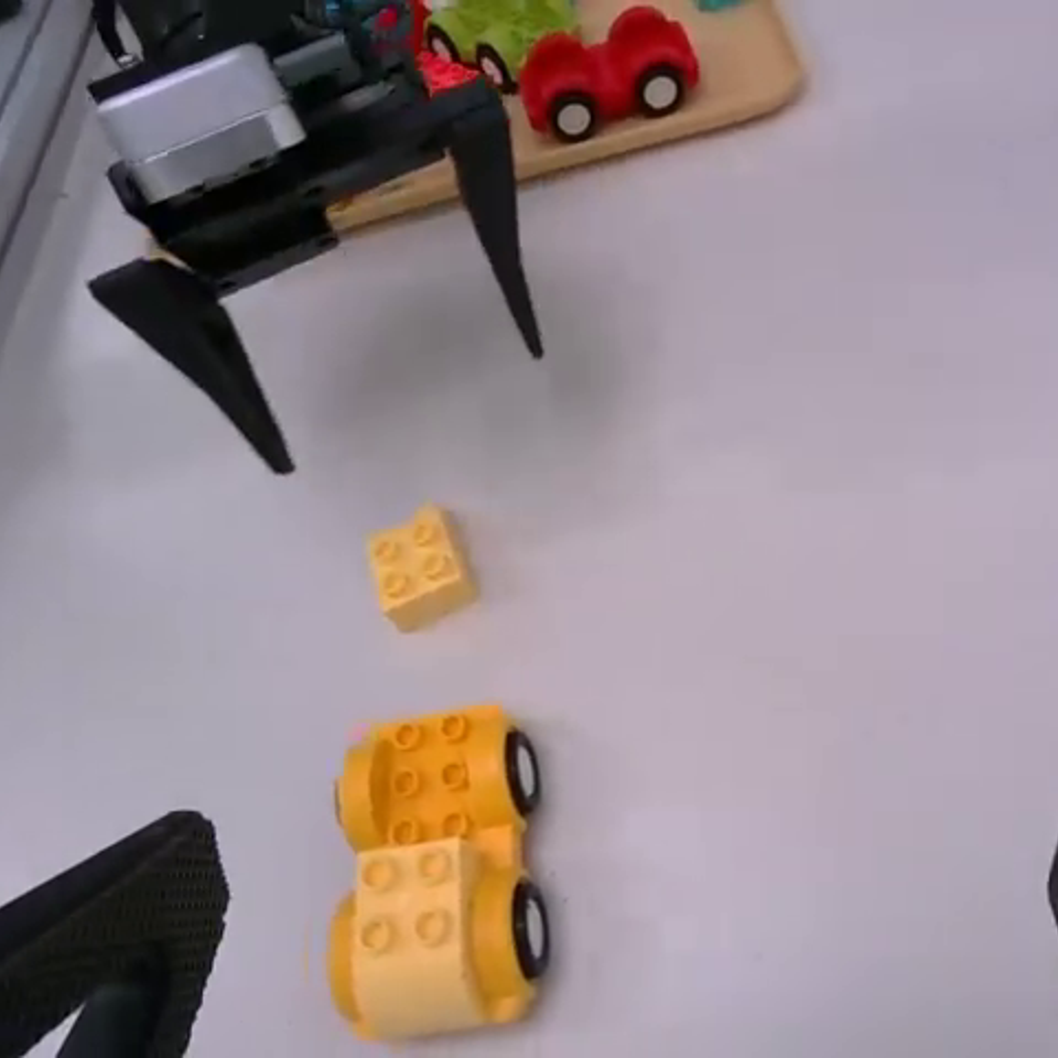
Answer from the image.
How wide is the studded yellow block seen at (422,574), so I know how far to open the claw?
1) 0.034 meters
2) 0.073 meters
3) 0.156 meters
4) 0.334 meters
1
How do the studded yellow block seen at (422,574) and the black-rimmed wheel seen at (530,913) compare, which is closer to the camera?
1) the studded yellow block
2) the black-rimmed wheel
2
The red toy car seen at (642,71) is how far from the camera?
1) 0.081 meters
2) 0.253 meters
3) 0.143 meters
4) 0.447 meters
4
